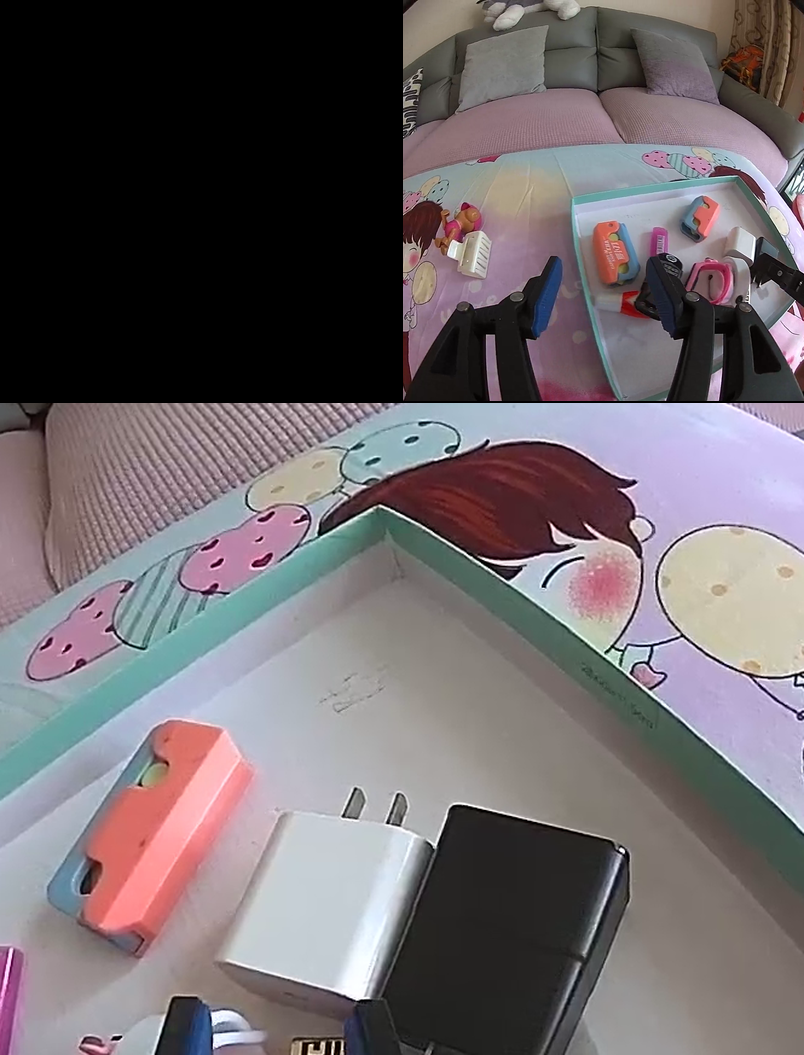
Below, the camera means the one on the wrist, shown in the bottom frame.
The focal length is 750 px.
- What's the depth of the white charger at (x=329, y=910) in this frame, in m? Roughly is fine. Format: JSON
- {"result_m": 0.16}
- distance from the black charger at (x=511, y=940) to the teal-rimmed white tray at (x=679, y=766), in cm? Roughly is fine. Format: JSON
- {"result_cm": 6}
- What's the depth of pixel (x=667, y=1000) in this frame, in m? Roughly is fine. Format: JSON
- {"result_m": 0.15}
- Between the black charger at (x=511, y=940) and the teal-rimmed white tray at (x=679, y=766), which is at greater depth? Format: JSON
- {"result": "teal-rimmed white tray"}
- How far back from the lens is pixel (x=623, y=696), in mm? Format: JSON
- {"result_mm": 184}
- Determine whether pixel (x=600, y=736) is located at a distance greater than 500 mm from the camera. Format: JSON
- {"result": false}
